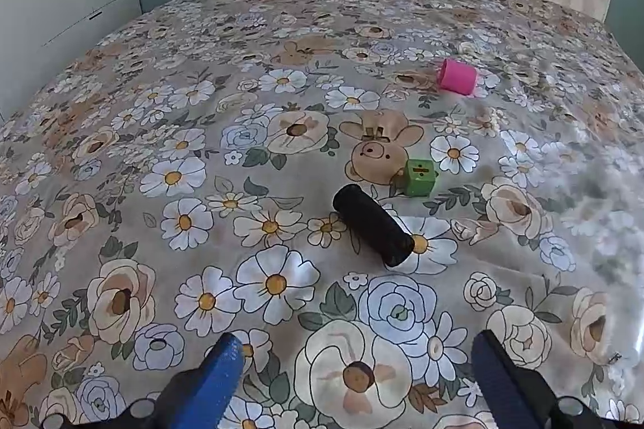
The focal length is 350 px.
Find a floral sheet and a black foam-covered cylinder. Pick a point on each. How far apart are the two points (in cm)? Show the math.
Floral sheet: at (153, 209), depth ≈ 33.1 cm
Black foam-covered cylinder: at (354, 204), depth ≈ 31.7 cm
Gap across the image ≈ 22.2 cm
Depth gap = 33.1 − 31.7 = 1.4 cm
Distance = √(gap across the image² + depth gap²) = √(22.2² + 1.4²) = 22.2 cm
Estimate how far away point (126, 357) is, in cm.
23.7
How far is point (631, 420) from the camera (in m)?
0.23
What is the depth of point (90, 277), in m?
0.28
